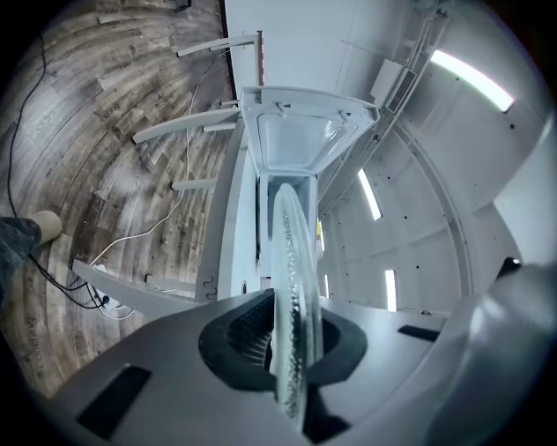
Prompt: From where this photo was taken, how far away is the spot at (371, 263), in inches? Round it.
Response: ~120in.

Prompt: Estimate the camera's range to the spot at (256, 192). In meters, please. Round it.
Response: ~0.54m.

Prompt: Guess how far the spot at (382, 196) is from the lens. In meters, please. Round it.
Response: ~2.73m.

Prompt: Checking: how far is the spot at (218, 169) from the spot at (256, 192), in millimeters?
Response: ~1577mm.

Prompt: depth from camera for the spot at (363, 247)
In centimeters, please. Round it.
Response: ~341cm.

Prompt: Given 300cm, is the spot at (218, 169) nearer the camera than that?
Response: Yep.

